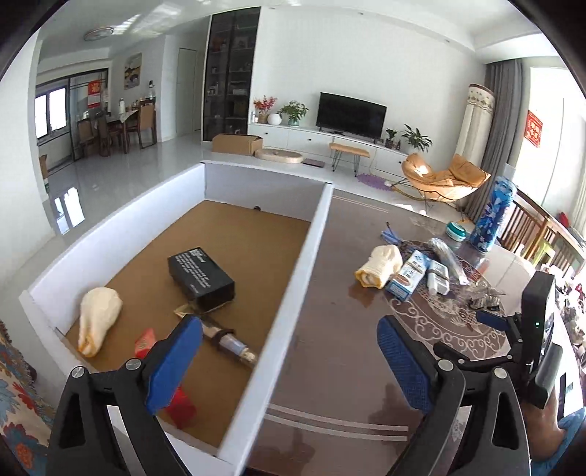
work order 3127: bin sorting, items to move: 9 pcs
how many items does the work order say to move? 9 pcs
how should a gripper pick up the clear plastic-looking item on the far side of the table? grip it gently so the thin plastic doesn't get crushed.
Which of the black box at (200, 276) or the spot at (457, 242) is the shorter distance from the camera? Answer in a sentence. The black box at (200, 276) and the spot at (457, 242) differ in depth, and the closer of them is the black box at (200, 276).
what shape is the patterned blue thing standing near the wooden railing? it's a tall cylinder.
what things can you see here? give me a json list ["white-rimmed bin", "black box", "red item", "cream cloth-like items", "table", "blue patterned canister", "tan lounge chair", "tv", "potted plants", "curtains", "dining chairs", "cardboard box"]
